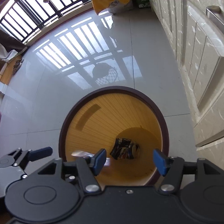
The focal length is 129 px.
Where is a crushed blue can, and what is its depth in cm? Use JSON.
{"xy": [125, 151], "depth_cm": 44.3}
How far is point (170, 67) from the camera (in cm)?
55.3
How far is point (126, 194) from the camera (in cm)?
5.3
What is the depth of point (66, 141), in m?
0.28
